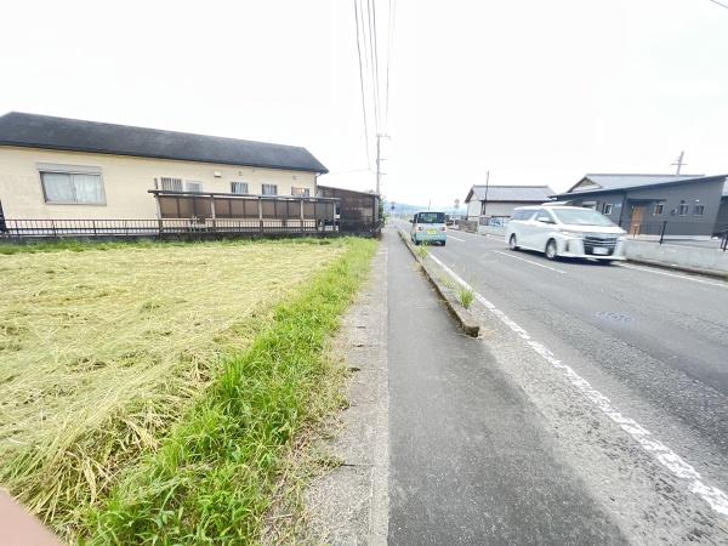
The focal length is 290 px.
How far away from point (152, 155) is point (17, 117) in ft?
20.4

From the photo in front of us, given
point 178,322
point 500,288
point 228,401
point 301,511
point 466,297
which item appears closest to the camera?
point 301,511

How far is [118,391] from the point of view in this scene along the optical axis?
89.0 inches

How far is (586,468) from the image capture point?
176 centimetres

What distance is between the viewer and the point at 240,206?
1442 centimetres

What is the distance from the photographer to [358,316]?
4.45 meters

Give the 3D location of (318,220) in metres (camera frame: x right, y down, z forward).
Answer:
(-2.58, -3.00, 16.33)

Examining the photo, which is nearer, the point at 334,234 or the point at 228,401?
the point at 228,401

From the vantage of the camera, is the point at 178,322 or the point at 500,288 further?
the point at 500,288

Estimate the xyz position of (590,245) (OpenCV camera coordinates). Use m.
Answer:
(7.28, -0.88, 9.26)

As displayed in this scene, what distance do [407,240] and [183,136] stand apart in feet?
50.1

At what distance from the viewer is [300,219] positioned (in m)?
15.8

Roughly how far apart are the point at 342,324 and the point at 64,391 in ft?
9.06

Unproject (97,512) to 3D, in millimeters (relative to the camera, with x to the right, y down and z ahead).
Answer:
(-1256, 1130, 1356)

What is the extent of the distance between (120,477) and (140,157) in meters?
17.6

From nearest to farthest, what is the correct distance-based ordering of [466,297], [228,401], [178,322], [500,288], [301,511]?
[301,511] → [228,401] → [178,322] → [466,297] → [500,288]

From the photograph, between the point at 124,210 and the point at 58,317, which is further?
the point at 124,210

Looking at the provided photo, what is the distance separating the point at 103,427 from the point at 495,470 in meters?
2.56

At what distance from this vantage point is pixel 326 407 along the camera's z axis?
2.27 meters

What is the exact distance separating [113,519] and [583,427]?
113 inches

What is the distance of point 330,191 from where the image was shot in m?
19.4

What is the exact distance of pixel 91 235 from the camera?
12.1m

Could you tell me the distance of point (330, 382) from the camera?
259cm
